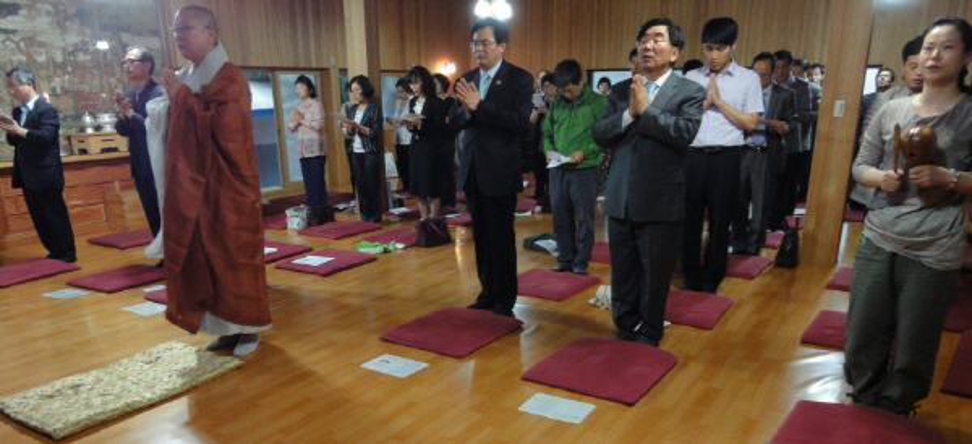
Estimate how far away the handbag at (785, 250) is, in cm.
428.1
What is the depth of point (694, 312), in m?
3.39
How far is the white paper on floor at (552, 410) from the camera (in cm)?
233.2
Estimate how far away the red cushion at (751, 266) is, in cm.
425.8
